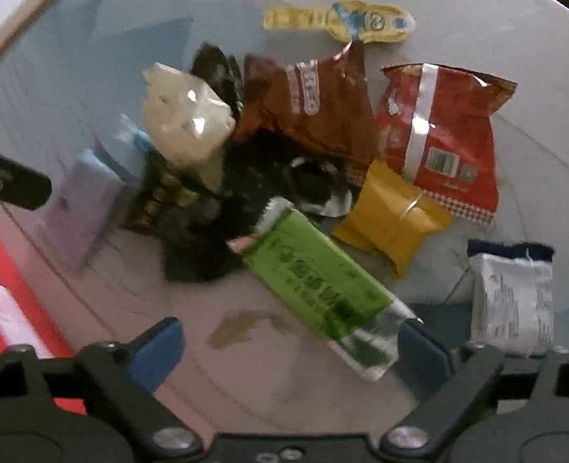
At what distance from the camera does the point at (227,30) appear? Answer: Close to 307 mm.
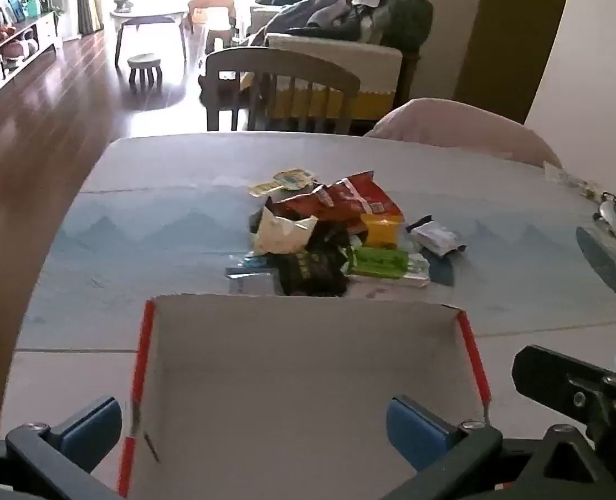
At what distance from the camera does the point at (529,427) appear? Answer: Close to 397 mm.
